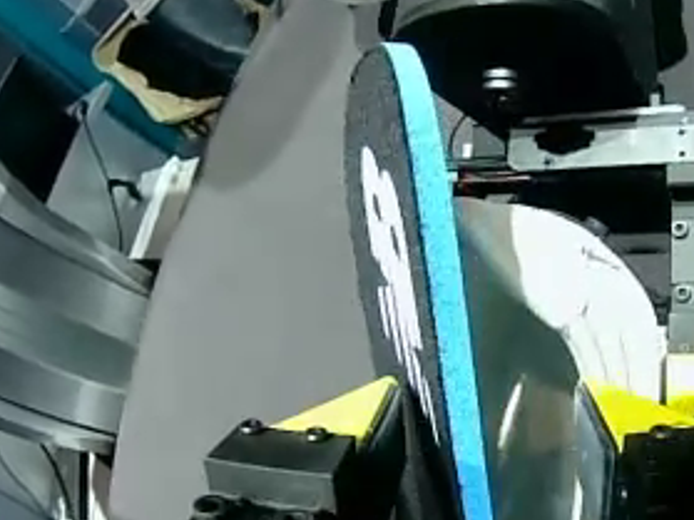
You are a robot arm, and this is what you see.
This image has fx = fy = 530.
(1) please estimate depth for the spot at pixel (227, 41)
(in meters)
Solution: 1.371 meters, roughly.
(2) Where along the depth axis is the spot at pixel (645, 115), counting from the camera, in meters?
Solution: It's about 0.139 meters away.
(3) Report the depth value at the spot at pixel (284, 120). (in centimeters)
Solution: I'd estimate 42.1 centimeters.
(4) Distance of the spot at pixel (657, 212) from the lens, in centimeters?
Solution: Maybe 18.1 centimeters.
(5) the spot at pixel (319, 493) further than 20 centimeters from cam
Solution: No
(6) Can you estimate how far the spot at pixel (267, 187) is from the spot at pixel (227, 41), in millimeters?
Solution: It comes to 1152 millimeters.
